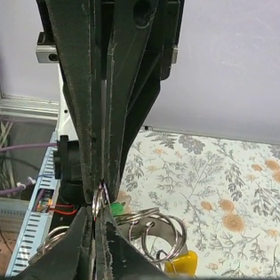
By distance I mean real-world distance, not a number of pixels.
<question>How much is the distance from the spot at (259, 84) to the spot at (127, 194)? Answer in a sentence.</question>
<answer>I'd say 15.7 in.</answer>
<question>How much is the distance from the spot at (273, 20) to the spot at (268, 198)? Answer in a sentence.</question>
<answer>I'd say 13.7 in.</answer>
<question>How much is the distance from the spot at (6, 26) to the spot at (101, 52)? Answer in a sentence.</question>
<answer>I'd say 26.6 in.</answer>
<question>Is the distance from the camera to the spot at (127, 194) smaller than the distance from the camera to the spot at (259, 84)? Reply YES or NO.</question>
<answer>YES</answer>
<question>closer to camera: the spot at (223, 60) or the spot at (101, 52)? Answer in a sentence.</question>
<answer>I'd say the spot at (101, 52).</answer>
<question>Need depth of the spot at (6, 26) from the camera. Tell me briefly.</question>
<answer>28.9 in or so.</answer>
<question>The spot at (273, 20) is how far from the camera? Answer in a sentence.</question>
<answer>That's 28.9 in.</answer>
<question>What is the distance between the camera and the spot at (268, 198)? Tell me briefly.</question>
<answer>Roughly 27.3 in.</answer>
